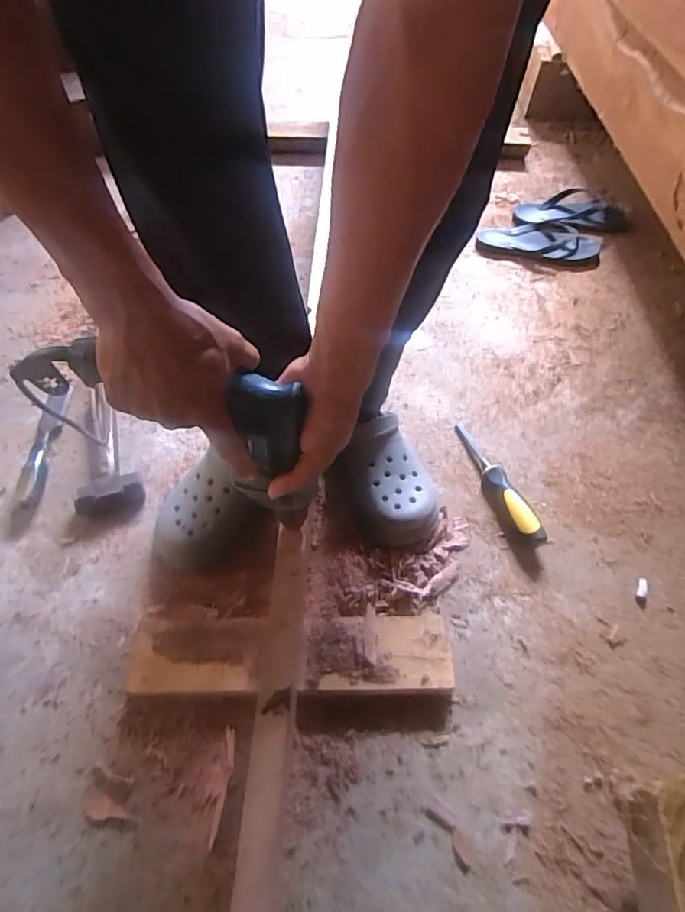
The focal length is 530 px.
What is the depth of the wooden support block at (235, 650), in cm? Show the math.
Opposite edges: (127, 662), (452, 656)
Physical size ≈ 38.0 cm
Size in the image = √((452 - 127)² + (662 - 656)²) = 325 px
Depth = focal length × physical size / size in the image = 530 × 38.0 / 325 = 62.0 cm
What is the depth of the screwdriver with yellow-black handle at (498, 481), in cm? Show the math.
Opposite edges: (454, 425), (542, 544)
Physical size ≈ 21.4 cm
Size in the image = √((542 - 454)² + (544 - 425)²) = 148 px
Depth = focal length × physical size / size in the image = 530 × 21.4 / 148 = 76.6 cm
